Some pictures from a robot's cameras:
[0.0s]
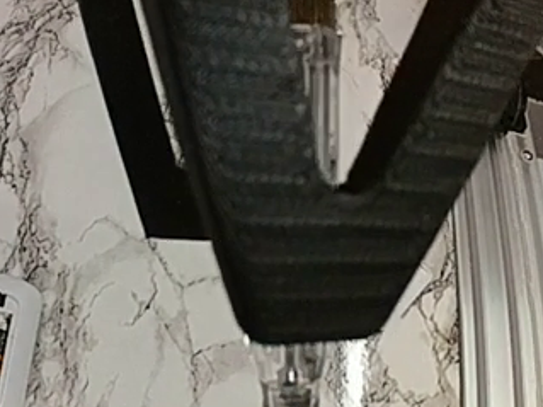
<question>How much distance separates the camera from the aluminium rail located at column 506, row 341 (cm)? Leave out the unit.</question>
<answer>36.0</answer>
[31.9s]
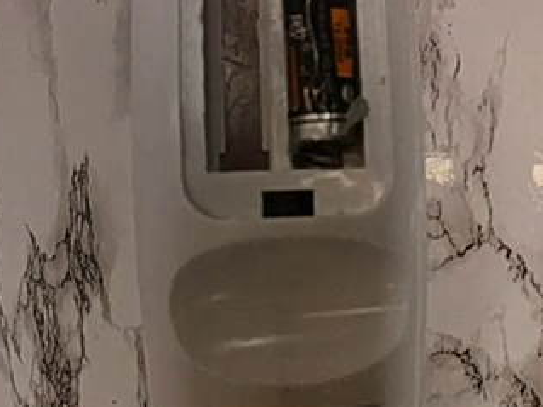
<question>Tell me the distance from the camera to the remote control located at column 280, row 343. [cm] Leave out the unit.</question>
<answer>7.6</answer>
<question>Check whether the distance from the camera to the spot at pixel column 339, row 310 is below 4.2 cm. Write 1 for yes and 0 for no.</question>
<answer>0</answer>
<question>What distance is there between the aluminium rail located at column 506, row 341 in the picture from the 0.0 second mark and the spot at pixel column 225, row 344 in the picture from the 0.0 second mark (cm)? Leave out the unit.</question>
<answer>19.0</answer>
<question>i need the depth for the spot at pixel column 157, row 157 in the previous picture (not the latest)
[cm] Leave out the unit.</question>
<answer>11.2</answer>
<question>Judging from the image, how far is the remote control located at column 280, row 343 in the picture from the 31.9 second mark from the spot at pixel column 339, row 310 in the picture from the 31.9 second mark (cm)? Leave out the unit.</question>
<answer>0.9</answer>
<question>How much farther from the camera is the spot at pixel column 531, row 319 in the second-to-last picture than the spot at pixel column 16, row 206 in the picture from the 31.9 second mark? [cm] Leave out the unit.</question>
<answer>9.2</answer>
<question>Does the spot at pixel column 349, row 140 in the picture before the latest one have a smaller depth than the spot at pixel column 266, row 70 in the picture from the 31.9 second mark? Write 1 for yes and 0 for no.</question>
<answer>0</answer>
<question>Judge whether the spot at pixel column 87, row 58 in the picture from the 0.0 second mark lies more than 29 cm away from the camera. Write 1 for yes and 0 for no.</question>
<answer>1</answer>
